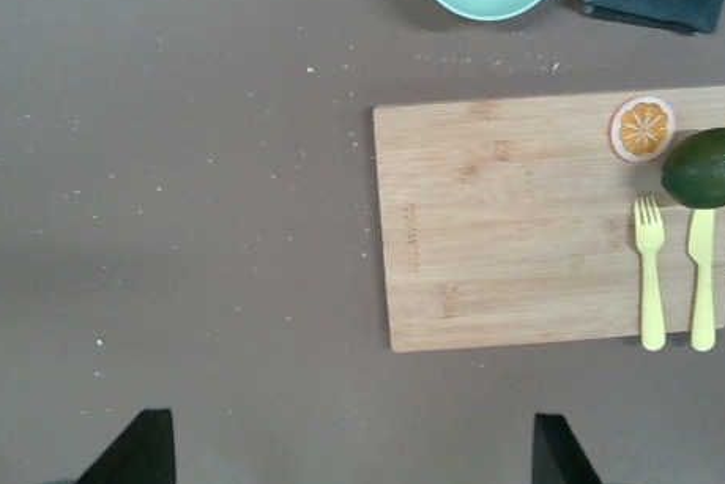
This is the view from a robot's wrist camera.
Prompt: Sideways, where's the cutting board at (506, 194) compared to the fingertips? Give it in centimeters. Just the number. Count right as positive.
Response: +11.0

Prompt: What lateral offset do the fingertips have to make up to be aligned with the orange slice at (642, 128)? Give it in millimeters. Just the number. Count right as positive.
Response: +224

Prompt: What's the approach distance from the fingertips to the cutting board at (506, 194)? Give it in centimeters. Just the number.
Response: 38.6

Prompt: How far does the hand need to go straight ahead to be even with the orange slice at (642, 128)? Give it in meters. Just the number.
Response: 0.373

